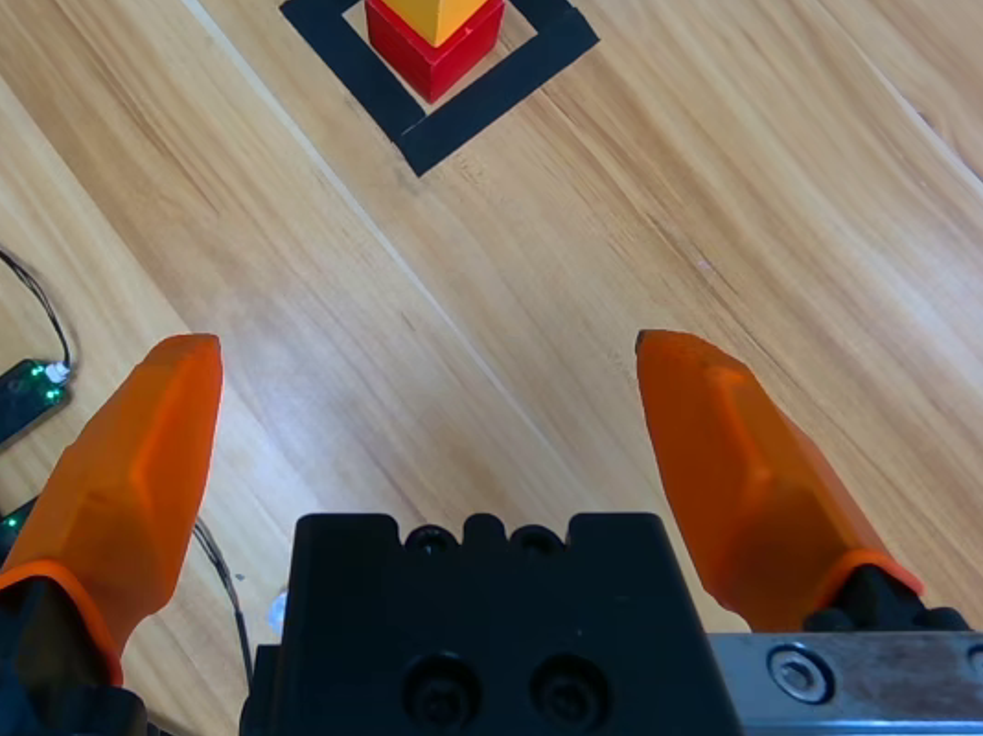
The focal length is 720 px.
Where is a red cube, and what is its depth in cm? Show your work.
Pixel: (427, 67)
Edges: (374, 47), (492, 47)
Size in the image = 492 − 374 = 118 px
True size ≈ 5.1 cm
Depth = focal length × true size / size in the image = 720 × 5.1 / 118 = 31.1 cm
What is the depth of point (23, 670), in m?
0.075
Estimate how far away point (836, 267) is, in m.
0.308
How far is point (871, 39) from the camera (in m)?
0.316
